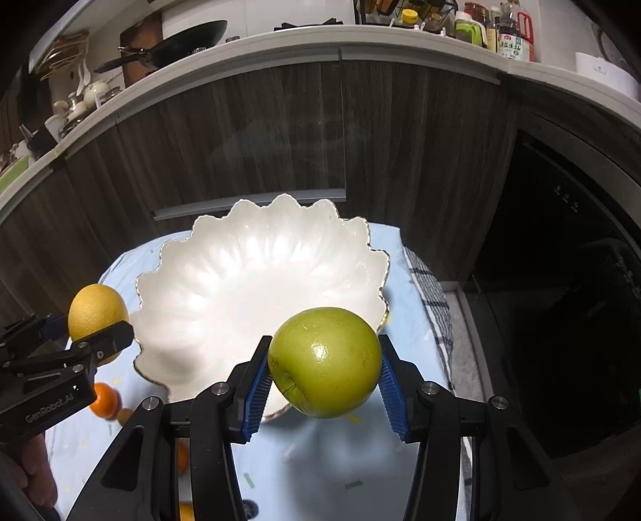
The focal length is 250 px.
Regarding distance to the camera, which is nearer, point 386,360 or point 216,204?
point 386,360

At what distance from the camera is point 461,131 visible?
0.42m

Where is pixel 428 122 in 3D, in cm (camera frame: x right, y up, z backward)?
(22.2, 32.7, -41.8)

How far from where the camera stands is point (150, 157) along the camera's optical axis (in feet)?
1.56

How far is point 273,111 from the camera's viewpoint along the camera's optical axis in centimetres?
42.3

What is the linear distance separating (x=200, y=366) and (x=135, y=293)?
20.4cm

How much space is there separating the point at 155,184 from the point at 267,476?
70.9 cm

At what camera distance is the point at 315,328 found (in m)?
0.09

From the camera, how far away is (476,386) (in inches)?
23.97

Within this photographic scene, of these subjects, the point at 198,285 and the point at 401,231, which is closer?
the point at 198,285

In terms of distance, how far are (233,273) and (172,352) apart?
13.7cm

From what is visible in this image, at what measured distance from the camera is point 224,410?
6.5cm

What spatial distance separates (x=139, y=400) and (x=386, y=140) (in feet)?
2.01

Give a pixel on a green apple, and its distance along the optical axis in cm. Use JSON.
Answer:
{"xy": [325, 362], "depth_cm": 8.5}

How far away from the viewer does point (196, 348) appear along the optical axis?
24.0cm

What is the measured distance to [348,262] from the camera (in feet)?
0.90

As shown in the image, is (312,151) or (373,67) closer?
(373,67)

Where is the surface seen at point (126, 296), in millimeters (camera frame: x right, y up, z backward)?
(-320, -33, -305)
